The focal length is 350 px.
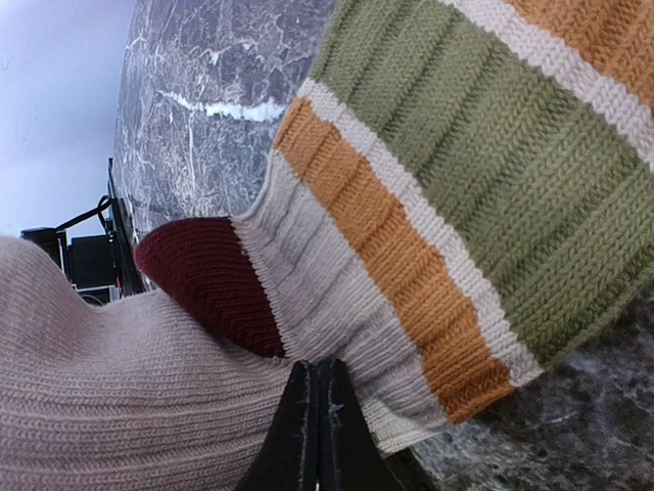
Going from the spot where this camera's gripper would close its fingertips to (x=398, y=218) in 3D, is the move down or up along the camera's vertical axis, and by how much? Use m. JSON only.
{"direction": "up", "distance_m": 0.035}

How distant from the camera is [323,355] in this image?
0.290 feet

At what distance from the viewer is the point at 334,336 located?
0.277 feet

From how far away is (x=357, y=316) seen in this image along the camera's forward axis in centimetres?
7.8

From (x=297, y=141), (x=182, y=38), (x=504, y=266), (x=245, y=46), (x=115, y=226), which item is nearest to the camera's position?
(x=504, y=266)

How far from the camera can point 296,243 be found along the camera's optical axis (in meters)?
0.09

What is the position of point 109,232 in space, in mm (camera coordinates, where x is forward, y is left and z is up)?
(373, 250, 17)

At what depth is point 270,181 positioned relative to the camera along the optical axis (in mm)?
99

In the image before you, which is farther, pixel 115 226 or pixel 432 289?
pixel 115 226

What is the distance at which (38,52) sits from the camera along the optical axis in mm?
336

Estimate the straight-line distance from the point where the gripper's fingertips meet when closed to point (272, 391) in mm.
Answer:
20

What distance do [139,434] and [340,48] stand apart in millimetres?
104

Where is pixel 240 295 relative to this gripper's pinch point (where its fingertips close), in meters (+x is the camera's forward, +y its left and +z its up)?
(0.021, 0.024, 0.016)

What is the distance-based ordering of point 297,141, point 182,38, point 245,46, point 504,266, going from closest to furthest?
point 504,266
point 297,141
point 245,46
point 182,38

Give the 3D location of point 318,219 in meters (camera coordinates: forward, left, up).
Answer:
(0.086, 0.000, 0.007)

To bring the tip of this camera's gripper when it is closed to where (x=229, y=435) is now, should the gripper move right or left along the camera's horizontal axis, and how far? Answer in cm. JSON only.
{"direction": "left", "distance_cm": 2.4}

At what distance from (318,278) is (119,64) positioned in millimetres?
527

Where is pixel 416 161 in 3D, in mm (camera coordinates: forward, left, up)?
(63, -19, 16)

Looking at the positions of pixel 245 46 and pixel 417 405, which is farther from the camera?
pixel 245 46

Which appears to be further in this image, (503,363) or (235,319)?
(235,319)

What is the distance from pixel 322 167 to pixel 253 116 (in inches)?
1.92

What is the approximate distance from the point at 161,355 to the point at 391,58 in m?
0.09

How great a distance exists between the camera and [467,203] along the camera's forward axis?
0.06m

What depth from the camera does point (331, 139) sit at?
79mm

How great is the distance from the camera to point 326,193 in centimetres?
8.2
